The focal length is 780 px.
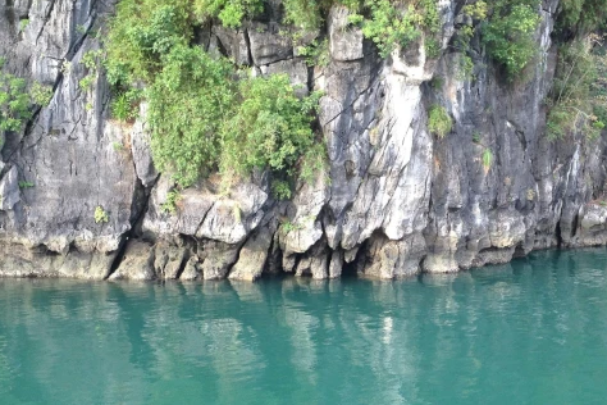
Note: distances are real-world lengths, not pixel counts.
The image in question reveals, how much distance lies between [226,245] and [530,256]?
1052 centimetres

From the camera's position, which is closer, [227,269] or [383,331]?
[383,331]

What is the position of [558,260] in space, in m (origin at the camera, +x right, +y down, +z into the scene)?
(8.47, 1.93, 25.32)

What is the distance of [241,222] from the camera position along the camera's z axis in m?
21.2

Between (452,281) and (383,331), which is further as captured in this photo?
(452,281)

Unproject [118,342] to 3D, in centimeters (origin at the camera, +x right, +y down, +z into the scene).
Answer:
(-412, 313, 1734)

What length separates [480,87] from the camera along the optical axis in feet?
74.6

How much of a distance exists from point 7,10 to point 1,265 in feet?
23.0

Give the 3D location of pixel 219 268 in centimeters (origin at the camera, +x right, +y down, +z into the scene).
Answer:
(-242, 191, 2246)

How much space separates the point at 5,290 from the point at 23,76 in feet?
19.0

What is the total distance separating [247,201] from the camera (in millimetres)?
21069

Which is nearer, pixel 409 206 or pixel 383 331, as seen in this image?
pixel 383 331

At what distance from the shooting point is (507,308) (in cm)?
1976

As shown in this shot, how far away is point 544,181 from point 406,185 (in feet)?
20.3

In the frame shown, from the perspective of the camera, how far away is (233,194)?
21.2 m

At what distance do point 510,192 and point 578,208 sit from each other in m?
4.68

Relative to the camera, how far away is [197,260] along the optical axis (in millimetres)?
22535

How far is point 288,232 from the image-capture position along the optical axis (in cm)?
2160

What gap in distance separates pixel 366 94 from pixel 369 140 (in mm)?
1242

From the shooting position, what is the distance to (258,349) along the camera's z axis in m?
17.0

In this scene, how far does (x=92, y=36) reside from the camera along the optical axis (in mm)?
21618
